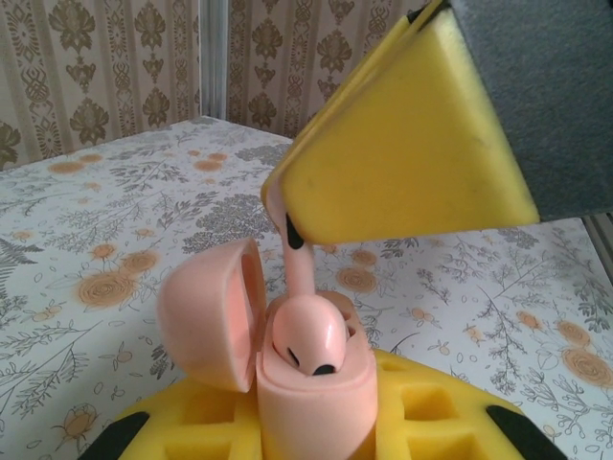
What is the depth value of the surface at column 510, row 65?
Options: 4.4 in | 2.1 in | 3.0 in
2.1 in
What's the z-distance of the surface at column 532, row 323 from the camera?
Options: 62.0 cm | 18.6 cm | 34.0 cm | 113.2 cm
34.0 cm
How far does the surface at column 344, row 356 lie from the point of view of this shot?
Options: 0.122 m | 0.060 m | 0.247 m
0.060 m
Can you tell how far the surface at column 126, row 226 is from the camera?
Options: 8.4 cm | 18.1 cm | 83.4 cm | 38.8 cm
38.8 cm
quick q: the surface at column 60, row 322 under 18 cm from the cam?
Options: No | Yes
No
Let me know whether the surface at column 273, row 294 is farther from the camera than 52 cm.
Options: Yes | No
No
